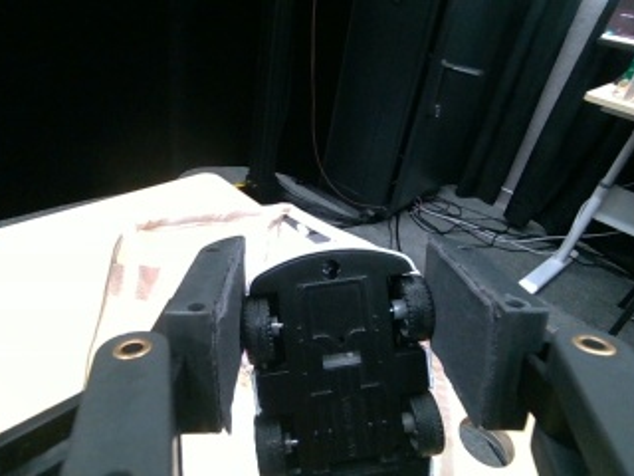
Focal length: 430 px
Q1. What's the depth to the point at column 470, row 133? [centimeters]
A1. Somewhere near 204.4 centimeters.

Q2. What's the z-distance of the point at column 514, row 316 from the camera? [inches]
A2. About 2.7 inches from the camera.

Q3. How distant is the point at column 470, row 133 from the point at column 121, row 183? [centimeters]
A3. I get 154.1 centimeters.

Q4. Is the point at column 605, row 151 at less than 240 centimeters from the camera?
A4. yes

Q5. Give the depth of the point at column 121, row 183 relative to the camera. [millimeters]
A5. 1508 millimeters, roughly.

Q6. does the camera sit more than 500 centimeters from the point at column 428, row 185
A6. no

